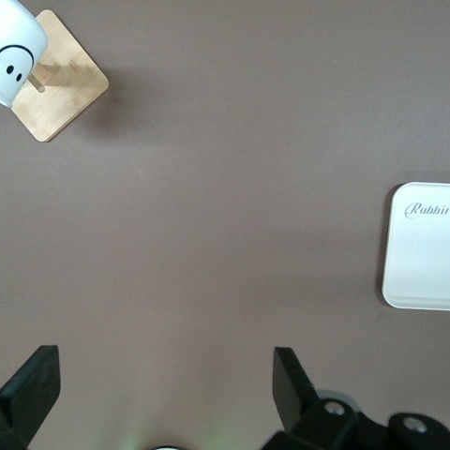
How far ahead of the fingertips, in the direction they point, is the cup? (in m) 0.198 m
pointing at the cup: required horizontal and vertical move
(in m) left: 0.168 m, up: 0.220 m
